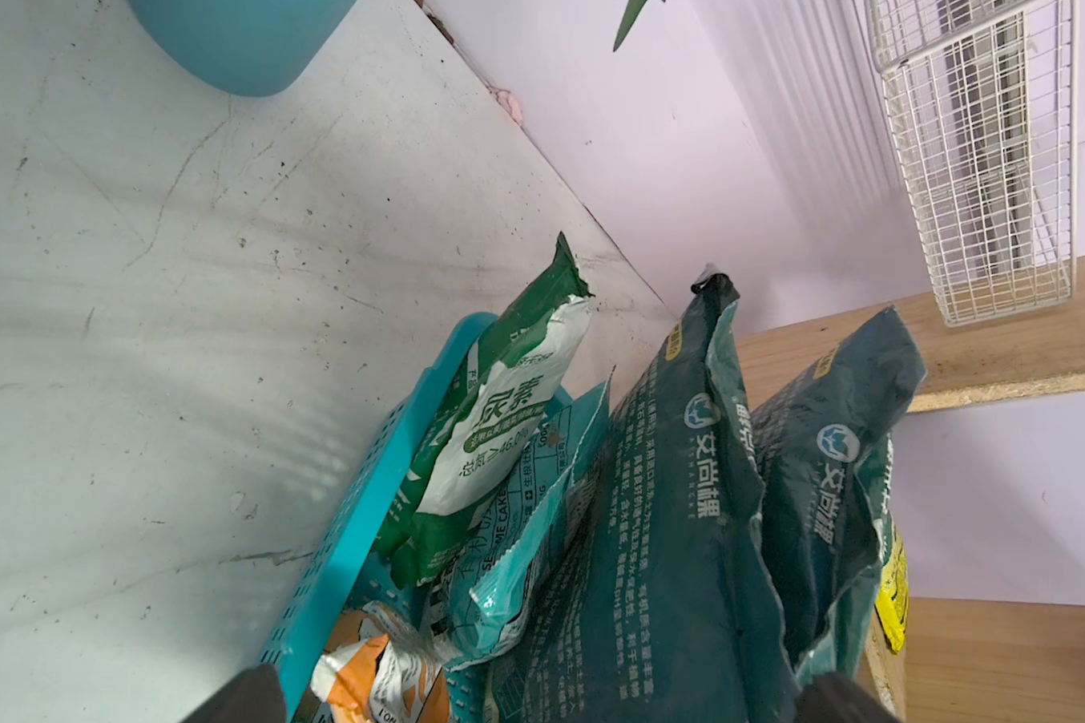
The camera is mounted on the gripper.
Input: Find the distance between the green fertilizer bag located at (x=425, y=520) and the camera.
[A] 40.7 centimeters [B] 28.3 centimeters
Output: B
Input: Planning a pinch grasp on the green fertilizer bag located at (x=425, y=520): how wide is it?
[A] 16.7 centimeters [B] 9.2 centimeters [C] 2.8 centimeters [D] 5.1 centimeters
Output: D
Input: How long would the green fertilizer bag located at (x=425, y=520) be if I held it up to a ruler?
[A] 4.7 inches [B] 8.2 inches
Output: B
